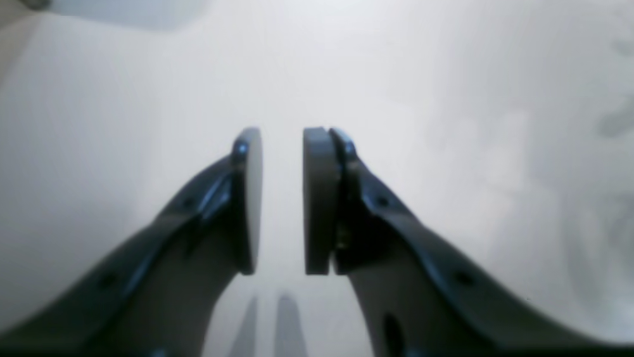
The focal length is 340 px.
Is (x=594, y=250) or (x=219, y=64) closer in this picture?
(x=594, y=250)

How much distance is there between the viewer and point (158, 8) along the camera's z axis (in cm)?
30.6

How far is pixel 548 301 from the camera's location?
191 mm

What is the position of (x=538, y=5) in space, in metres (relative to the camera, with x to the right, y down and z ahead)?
(0.156, -0.123, 0.251)

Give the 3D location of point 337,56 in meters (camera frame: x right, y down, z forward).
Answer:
(0.015, -0.092, 0.258)

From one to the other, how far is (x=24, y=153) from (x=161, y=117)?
12.7 cm

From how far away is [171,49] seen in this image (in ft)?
0.94

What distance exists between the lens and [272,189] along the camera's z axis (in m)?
0.23

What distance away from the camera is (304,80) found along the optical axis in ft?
0.84

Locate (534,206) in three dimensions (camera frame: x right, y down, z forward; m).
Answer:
(0.122, 0.015, 0.204)

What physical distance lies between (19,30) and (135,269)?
16.23 inches

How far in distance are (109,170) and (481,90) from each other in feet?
0.89

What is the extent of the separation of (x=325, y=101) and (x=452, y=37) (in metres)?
0.10

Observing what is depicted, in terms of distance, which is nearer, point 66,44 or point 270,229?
point 270,229

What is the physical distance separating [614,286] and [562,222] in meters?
0.04

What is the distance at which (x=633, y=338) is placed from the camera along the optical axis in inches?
7.10

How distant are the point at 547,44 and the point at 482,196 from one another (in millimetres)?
121

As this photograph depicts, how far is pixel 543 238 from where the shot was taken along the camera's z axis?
0.20 m

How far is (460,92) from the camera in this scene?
0.23 meters

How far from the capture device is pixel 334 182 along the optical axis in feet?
0.30
